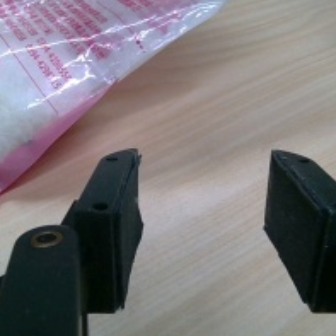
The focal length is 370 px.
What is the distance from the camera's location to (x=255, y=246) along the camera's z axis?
15.9 cm

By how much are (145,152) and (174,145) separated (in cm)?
1.6

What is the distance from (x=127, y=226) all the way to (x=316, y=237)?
42 mm

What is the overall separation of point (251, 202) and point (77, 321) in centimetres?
13.0

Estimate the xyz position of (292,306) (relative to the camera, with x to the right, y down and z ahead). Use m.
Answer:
(0.050, 0.055, 0.144)

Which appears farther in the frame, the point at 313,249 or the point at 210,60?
the point at 210,60

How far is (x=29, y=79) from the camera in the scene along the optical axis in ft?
0.496

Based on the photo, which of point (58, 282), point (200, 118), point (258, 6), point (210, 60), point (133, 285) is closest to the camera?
point (58, 282)

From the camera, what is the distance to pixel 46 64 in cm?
15.2

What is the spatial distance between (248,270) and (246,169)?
0.175 feet

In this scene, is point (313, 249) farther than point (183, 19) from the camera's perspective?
No

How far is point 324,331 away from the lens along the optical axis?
13.9cm

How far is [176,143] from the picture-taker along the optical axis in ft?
0.623

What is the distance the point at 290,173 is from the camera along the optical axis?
3.69 inches

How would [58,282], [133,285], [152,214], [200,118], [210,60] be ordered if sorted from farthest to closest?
1. [210,60]
2. [200,118]
3. [152,214]
4. [133,285]
5. [58,282]

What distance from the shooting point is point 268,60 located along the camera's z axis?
24.4 centimetres

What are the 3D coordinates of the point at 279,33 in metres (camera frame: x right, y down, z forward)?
(0.080, -0.096, 0.266)

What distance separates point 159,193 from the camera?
170 millimetres

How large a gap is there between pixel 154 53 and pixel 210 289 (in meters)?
0.100

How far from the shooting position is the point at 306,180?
0.290ft

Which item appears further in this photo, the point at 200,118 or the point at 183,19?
the point at 200,118

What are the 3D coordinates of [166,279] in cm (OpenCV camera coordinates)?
(-0.1, 4.4, 14.6)

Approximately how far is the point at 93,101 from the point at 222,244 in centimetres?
8.1
